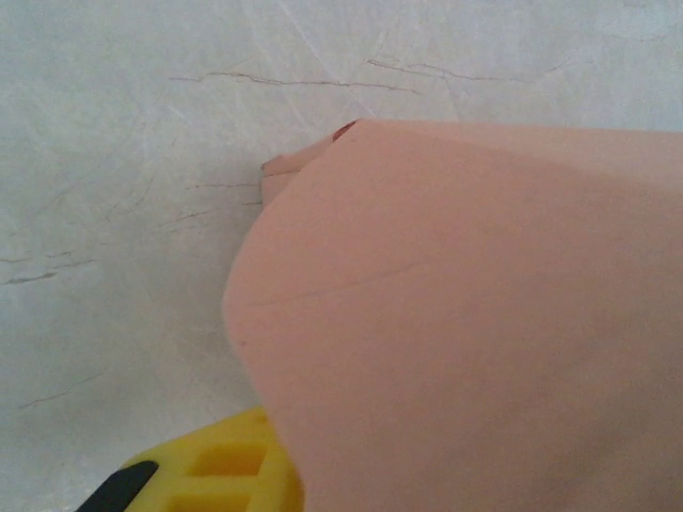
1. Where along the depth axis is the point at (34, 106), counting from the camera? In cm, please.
About 8.5 centimeters from the camera.
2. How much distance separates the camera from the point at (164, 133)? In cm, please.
Around 9.8 centimeters.
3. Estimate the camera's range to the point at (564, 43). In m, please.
About 0.162 meters.
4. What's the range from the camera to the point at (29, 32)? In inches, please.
That's 3.3 inches.
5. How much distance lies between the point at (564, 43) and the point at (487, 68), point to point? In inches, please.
Roughly 1.8 inches in a straight line.
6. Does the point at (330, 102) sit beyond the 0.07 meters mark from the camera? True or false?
true
